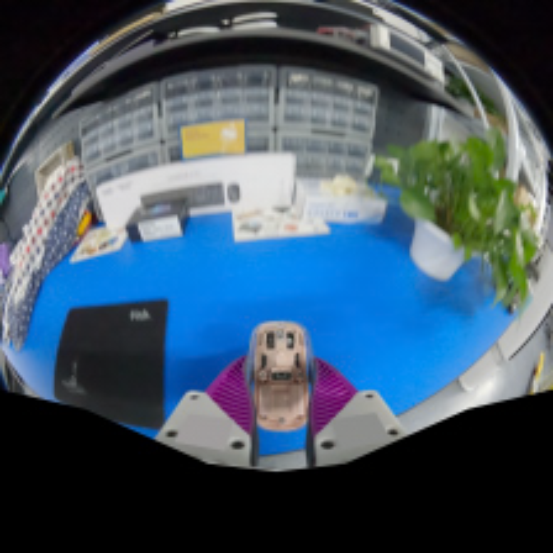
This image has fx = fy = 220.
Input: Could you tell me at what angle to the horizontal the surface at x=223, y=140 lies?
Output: around 90°
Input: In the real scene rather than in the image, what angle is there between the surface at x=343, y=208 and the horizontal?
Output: around 90°
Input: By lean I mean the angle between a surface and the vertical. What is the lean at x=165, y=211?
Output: around 86°
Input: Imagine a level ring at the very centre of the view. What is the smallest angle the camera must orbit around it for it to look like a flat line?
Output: around 44°
